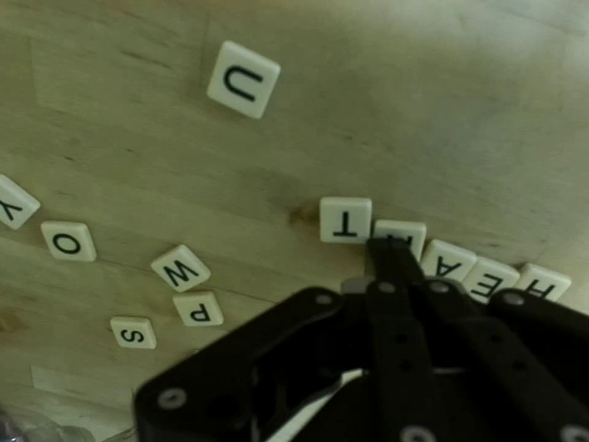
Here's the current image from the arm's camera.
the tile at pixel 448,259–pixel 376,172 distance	46 mm.
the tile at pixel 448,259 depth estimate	171 mm.
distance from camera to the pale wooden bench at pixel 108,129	161 mm.
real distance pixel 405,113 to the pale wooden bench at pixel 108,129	103 mm.
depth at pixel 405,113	144 mm.
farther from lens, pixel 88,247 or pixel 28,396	Pixel 28,396.
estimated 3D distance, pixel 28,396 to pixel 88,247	147 mm.
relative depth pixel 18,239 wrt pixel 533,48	71 mm.
